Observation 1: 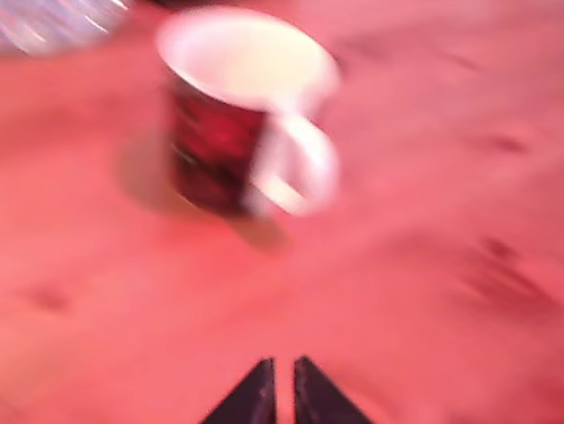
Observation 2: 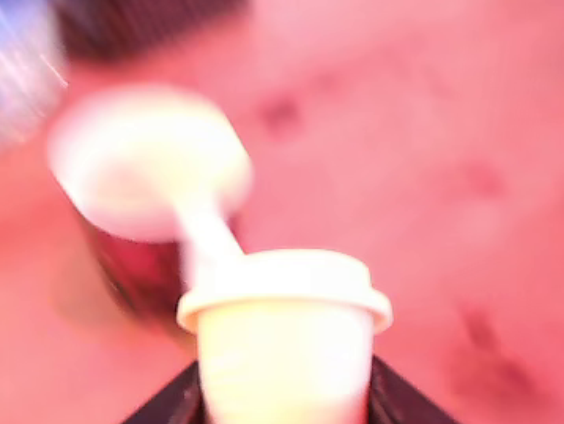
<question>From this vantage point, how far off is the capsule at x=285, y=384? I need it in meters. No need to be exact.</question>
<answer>around 0.10 m</answer>
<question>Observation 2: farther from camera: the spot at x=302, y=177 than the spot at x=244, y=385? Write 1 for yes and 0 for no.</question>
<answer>1</answer>
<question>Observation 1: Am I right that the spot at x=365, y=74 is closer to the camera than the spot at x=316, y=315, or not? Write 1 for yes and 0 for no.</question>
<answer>0</answer>
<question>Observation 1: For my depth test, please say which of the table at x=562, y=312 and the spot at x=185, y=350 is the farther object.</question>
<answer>the table at x=562, y=312</answer>
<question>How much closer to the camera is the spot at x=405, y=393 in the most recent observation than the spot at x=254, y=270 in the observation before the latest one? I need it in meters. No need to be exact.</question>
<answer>0.24 m</answer>
